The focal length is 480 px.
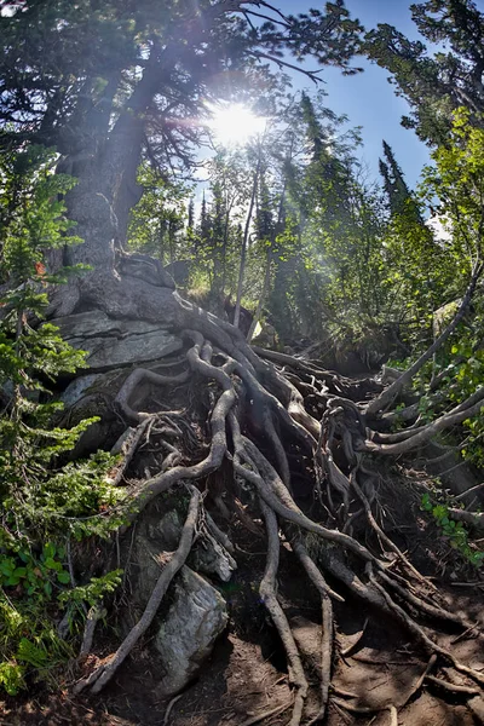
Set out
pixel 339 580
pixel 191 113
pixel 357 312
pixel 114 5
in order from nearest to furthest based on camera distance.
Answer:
pixel 339 580
pixel 114 5
pixel 191 113
pixel 357 312

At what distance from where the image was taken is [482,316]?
751 cm

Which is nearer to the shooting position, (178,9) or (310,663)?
(310,663)

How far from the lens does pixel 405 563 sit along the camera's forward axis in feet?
18.6

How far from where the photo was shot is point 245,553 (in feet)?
18.5

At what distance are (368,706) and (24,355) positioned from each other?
156 inches

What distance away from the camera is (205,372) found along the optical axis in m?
7.14

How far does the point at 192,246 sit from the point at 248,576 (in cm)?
1355

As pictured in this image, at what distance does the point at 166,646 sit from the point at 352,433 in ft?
13.7

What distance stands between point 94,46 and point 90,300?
3796 mm

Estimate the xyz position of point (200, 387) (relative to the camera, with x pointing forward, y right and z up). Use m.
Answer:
(7.25, -0.63, -0.37)

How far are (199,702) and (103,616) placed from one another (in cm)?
108

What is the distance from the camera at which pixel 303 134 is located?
1431 centimetres

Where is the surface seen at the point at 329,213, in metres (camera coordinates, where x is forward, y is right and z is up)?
(15.27, 2.79, 4.75)

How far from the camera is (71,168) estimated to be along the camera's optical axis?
30.8 feet

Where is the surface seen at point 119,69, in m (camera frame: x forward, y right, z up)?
(7.84, -2.01, 4.79)

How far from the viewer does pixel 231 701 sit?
406 centimetres

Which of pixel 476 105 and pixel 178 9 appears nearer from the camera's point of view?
pixel 178 9

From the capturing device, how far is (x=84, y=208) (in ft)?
29.5

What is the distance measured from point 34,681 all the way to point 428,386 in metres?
6.12

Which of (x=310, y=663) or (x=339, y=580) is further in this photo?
(x=339, y=580)

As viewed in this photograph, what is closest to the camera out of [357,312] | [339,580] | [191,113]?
[339,580]

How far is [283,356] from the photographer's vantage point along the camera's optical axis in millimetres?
9633
